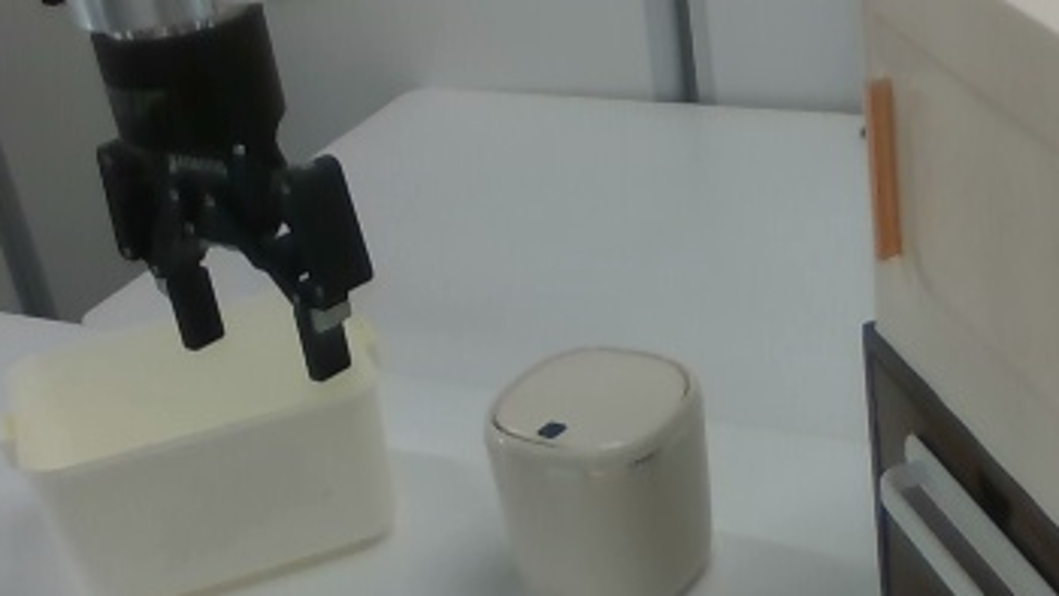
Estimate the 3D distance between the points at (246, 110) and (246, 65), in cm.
1.9
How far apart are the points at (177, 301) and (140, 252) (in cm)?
2.9
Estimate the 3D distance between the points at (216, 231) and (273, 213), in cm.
3.1
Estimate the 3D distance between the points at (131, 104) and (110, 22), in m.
0.039
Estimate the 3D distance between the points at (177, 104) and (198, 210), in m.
0.067
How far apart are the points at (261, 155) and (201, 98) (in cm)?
3.7
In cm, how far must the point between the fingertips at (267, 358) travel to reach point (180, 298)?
5.3
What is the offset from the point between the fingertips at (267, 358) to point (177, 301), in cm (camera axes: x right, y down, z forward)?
-4.5, -2.8, 0.6
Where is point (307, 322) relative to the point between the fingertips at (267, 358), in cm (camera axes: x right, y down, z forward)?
2.8, -1.2, -5.0
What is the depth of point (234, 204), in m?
0.817
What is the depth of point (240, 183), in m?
0.809
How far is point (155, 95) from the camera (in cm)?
78.0
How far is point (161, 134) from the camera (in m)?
0.789
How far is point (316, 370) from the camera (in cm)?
84.1
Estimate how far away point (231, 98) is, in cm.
78.8
